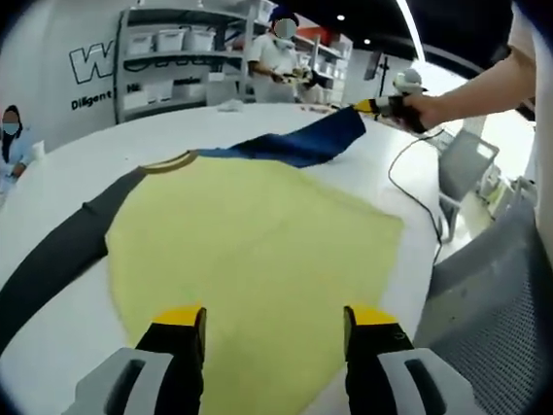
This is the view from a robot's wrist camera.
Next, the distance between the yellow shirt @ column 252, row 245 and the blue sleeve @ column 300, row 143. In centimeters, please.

Looks like 31.6 centimeters.

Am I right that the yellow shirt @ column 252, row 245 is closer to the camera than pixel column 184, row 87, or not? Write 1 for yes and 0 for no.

1

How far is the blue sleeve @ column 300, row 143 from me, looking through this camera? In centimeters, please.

46.3 centimeters or so.

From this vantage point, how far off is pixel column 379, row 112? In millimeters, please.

409 millimeters from the camera.

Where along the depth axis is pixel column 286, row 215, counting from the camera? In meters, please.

About 0.279 meters from the camera.

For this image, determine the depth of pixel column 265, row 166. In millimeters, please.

388 millimeters.

